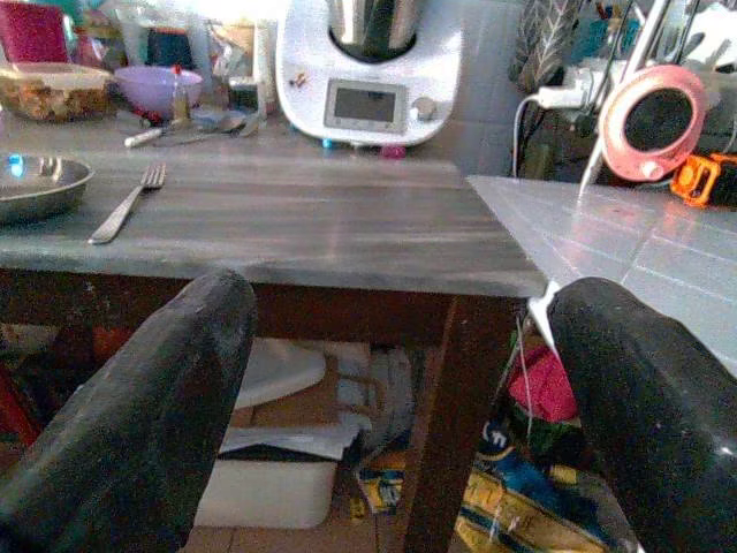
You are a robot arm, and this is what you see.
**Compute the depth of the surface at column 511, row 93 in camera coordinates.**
94.5 centimetres.

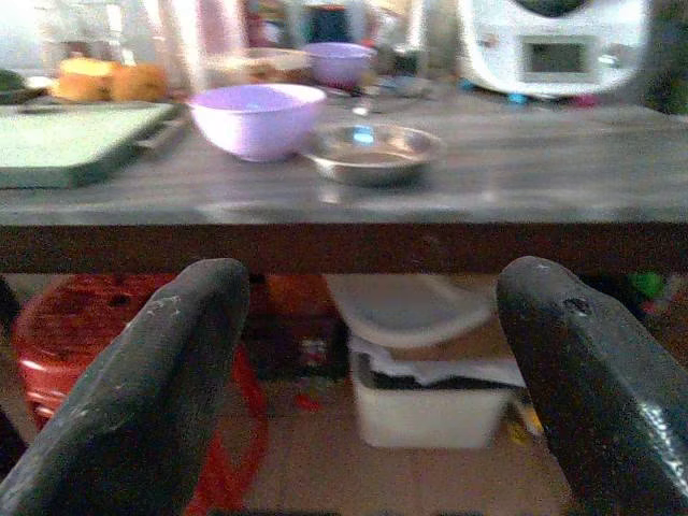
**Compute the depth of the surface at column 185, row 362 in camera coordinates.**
6.6 centimetres.

